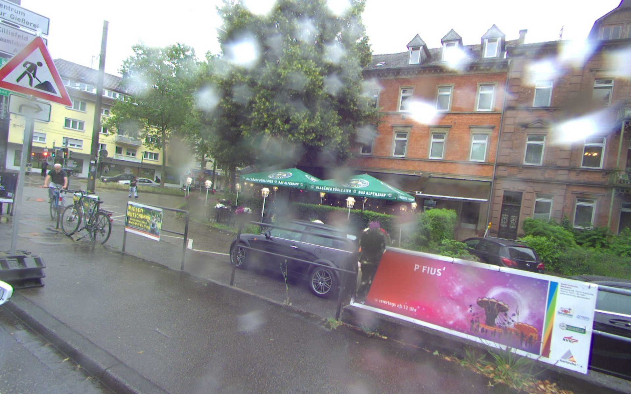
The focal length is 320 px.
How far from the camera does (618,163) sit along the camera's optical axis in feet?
62.7

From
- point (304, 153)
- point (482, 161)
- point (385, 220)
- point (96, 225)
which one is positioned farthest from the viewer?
point (482, 161)

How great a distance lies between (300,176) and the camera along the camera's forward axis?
16044 millimetres

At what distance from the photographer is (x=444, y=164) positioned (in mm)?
23771

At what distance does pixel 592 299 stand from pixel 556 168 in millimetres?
21667

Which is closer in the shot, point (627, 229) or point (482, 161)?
point (627, 229)

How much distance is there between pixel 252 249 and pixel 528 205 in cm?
2033

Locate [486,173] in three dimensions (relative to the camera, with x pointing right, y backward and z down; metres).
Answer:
(11.75, -22.45, -2.16)

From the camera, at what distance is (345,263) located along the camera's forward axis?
6544 mm

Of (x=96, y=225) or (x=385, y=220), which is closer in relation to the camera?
(x=96, y=225)

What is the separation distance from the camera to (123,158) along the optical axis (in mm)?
51526

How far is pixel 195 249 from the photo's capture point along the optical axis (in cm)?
996

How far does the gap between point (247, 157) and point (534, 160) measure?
62.8ft

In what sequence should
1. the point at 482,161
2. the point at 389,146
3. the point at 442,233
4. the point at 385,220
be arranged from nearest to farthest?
the point at 442,233, the point at 385,220, the point at 482,161, the point at 389,146

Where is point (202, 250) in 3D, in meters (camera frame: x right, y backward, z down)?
(-3.56, -10.06, 1.33)

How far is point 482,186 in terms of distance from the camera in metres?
21.6

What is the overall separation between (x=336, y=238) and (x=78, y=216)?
626 centimetres

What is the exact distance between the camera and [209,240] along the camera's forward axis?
1208 centimetres

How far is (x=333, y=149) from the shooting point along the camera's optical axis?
773 inches

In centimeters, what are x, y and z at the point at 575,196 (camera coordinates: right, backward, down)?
(1598, -2006, -54)

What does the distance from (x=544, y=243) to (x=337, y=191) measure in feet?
32.5

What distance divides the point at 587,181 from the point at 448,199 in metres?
8.22

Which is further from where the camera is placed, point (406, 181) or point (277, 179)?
point (406, 181)
